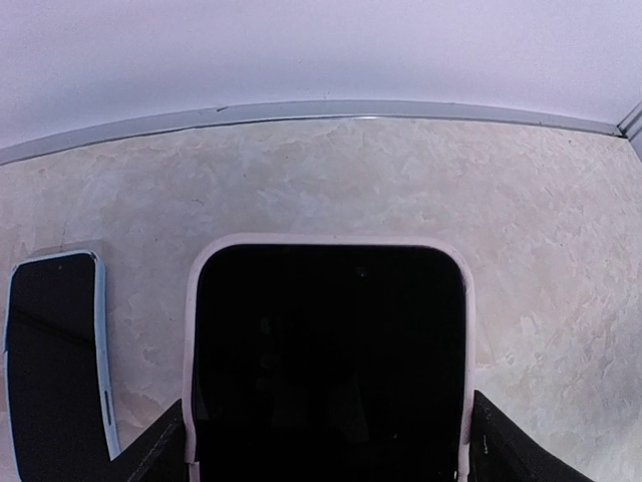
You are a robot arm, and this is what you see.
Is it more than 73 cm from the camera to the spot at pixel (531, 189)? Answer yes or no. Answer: No
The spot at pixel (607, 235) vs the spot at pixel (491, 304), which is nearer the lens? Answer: The spot at pixel (491, 304)
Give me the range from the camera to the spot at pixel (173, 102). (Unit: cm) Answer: Approximately 28.0 cm
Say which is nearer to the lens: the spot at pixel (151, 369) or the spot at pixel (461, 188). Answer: The spot at pixel (151, 369)
